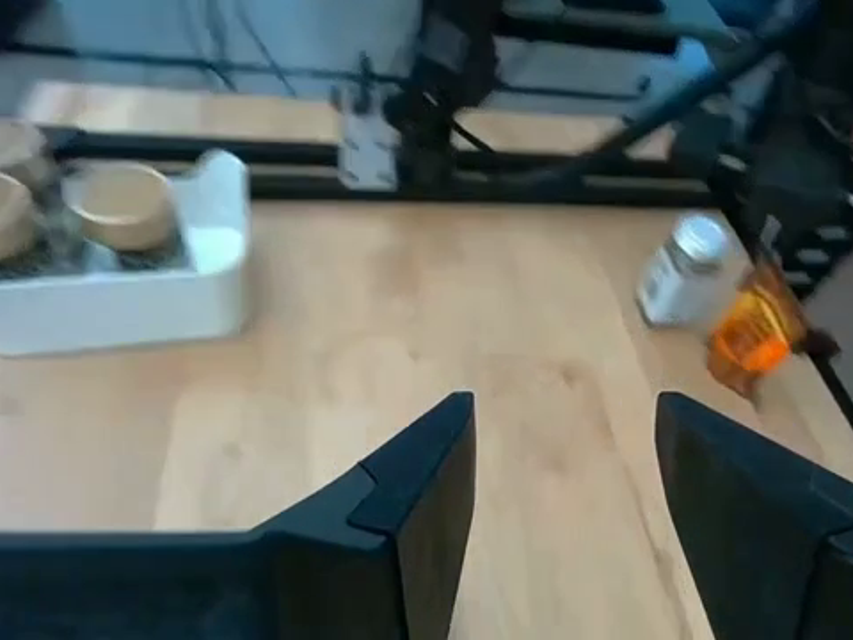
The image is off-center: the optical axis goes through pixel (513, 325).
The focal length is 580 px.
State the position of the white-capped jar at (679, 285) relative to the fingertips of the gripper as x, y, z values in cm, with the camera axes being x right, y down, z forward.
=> (13.6, -5.5, 39.6)
